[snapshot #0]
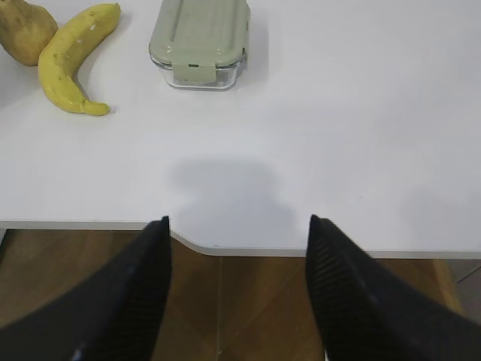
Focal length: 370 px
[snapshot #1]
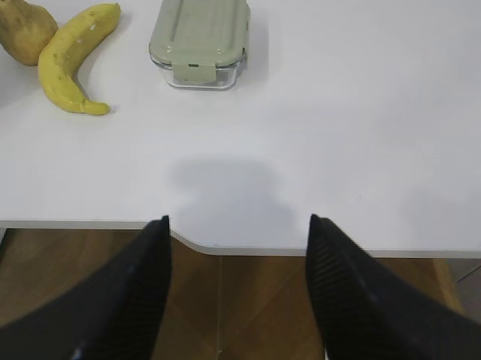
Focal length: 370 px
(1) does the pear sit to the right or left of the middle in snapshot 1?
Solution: left
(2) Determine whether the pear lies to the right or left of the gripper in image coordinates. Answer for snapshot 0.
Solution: left
